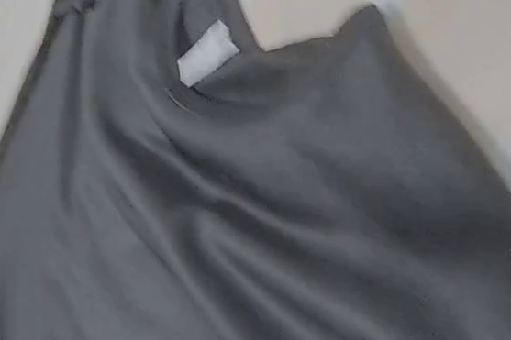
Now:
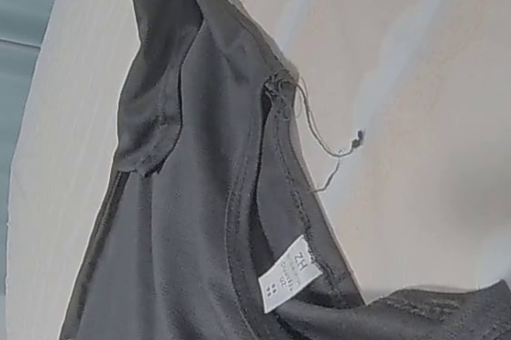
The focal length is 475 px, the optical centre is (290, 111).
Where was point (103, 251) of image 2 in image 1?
[28, 98]
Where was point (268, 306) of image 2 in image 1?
[185, 81]
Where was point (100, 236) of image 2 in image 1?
[27, 83]
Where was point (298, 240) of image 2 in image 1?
[217, 24]
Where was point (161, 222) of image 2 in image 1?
[93, 44]
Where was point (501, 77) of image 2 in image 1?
out of view
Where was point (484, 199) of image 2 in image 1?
out of view
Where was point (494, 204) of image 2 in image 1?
out of view
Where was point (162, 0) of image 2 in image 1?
out of view
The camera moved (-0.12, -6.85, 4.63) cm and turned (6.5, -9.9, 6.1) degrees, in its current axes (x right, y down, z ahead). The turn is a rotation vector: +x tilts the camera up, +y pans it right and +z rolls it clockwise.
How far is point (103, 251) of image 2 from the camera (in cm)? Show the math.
Same point in image 1: (28, 98)
Lens distortion: too large to triangulate
Estimated depth ≈ 41.4 cm
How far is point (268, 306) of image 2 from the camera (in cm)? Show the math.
Same point in image 1: (185, 81)
Lens distortion: too large to triangulate
Estimated depth ≈ 19.8 cm
